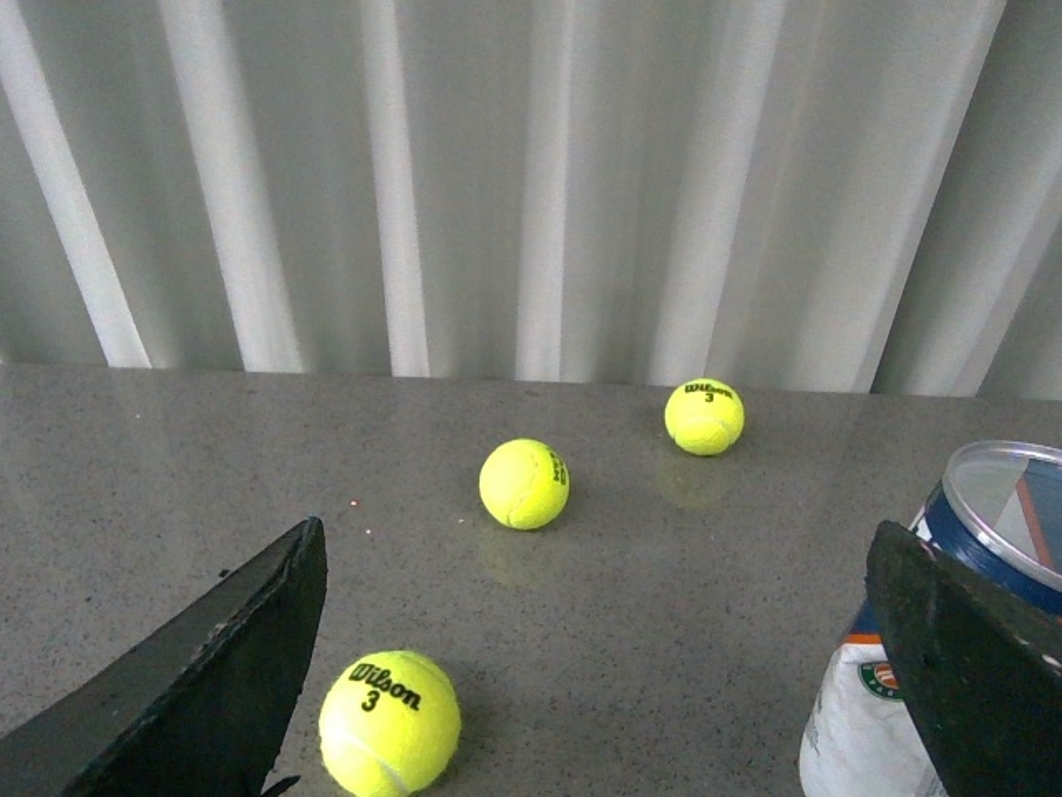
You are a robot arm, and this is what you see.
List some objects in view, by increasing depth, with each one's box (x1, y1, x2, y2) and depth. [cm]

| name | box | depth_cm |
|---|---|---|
| yellow tennis ball | [319, 651, 461, 797] | 30.5 |
| yellow tennis ball | [480, 438, 569, 530] | 47.6 |
| yellow tennis ball | [665, 379, 745, 455] | 58.9 |

